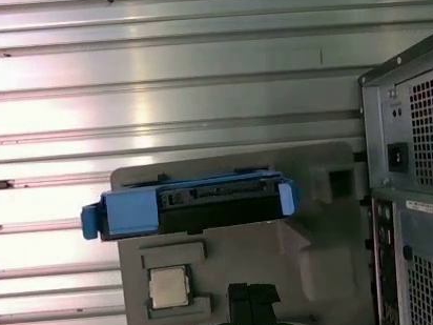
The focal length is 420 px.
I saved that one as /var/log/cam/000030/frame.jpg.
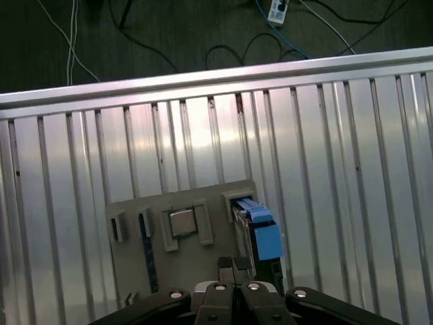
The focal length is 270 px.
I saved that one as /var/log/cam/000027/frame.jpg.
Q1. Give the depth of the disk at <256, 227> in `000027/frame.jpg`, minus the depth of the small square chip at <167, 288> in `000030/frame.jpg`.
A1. -0.137 metres.

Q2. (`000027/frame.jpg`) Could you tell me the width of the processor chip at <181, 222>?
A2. Roughly 0.032 metres.

